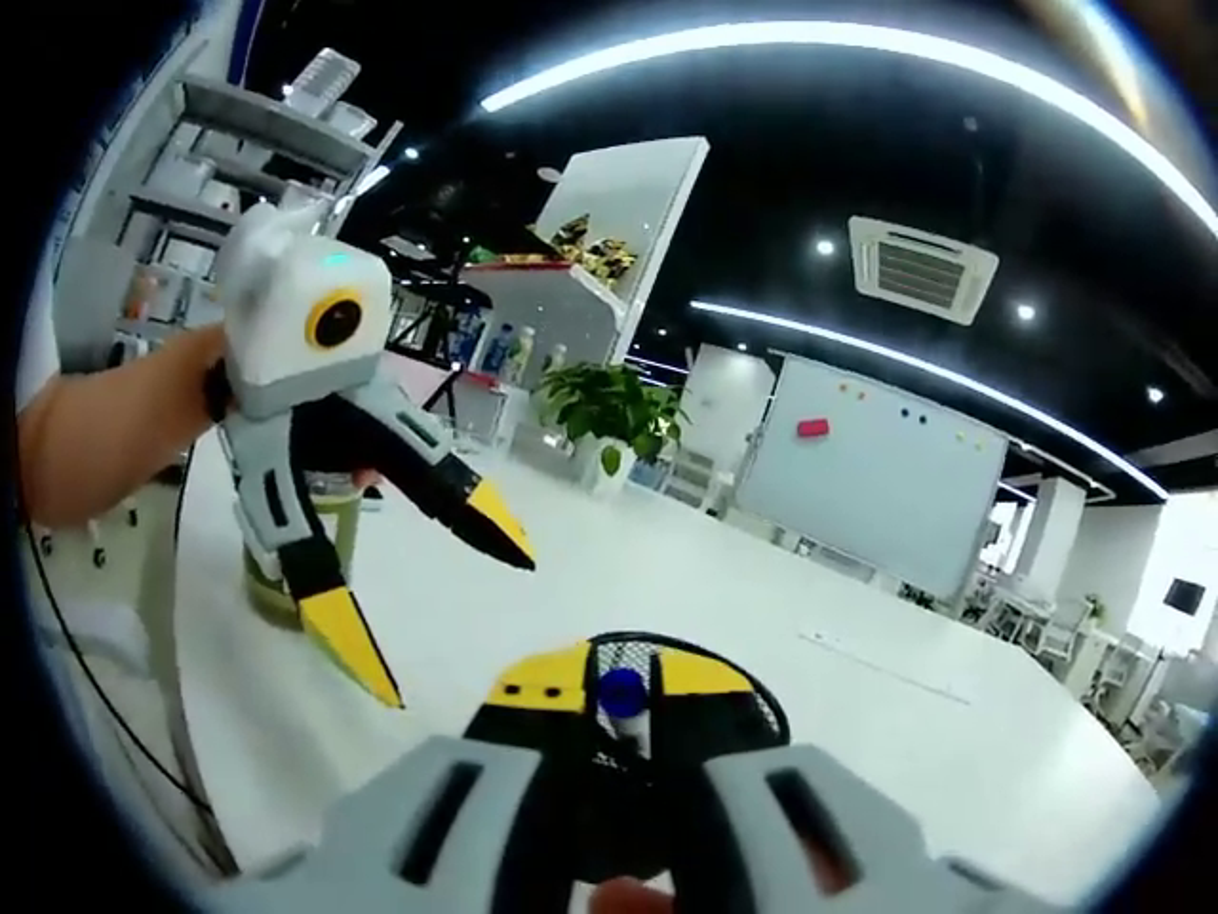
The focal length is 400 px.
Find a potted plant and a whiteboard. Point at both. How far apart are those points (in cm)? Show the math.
Potted plant: at (615, 417), depth ≈ 90.8 cm
Whiteboard: at (889, 490), depth ≈ 112.1 cm
Difference across the image ≈ 90.6 cm
Depth difference = 112.1 − 90.8 = 21.3 cm
Total distance = √(difference across the image² + depth difference²) = √(90.6² + 21.3²) = 93.1 cm
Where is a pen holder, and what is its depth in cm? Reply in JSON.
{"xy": [335, 499], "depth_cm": 17.4}
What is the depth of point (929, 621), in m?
0.71
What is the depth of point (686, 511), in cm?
117.6
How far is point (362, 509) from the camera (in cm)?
36.4
